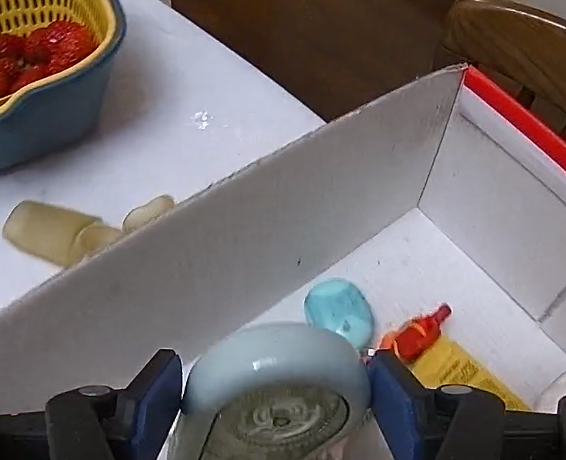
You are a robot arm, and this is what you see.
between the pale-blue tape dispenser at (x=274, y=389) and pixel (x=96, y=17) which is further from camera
pixel (x=96, y=17)
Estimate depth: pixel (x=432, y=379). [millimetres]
245 mm
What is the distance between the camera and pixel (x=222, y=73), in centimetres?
40.6 cm
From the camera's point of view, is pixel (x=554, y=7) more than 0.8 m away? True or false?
true
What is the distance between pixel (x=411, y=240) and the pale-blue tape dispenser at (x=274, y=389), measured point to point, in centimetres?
21.8 cm
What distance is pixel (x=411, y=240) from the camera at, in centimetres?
32.6 cm
